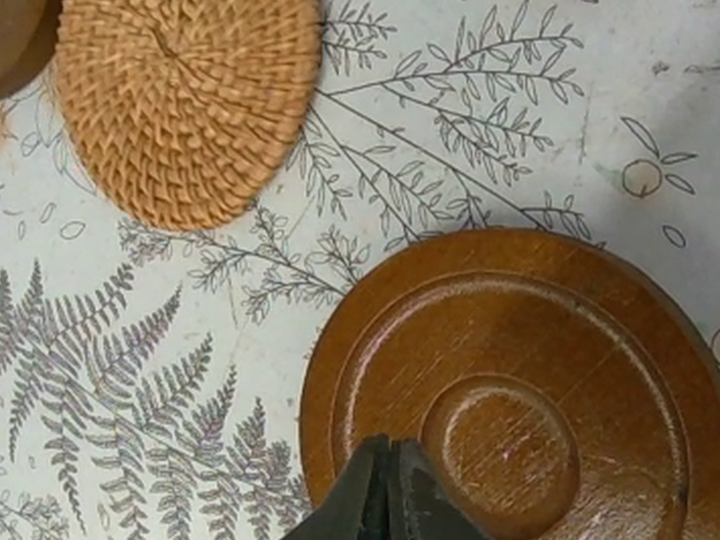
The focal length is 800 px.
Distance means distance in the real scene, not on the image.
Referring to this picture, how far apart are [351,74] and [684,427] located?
0.392 ft

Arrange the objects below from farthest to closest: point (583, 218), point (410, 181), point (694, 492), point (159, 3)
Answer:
point (159, 3) > point (410, 181) > point (583, 218) > point (694, 492)

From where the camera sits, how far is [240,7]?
221 mm

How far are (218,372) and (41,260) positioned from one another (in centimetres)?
8.4

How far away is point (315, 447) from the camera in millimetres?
209

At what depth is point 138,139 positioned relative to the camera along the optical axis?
242 mm

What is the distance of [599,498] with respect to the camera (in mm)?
172

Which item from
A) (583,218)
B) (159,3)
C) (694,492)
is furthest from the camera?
(159,3)

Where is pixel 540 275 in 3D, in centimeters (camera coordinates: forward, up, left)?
(17.5, -0.1, -4.0)

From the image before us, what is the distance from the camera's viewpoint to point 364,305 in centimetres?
19.9

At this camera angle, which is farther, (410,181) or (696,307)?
(410,181)

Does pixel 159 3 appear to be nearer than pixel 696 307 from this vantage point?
No

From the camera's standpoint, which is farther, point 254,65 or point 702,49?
point 254,65

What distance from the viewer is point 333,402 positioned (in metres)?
0.206

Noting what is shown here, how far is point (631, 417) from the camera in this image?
0.548ft

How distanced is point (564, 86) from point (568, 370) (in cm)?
6.4

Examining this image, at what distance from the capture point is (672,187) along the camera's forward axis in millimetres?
170

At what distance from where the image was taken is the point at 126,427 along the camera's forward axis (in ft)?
0.862

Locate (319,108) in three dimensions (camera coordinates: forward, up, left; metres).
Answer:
(0.217, 0.042, 0.011)

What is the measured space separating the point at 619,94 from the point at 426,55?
0.160 ft

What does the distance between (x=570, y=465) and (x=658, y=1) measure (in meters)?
0.103

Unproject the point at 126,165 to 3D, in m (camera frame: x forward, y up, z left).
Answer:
(0.246, 0.031, 0.070)

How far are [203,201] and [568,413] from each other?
11.9 centimetres
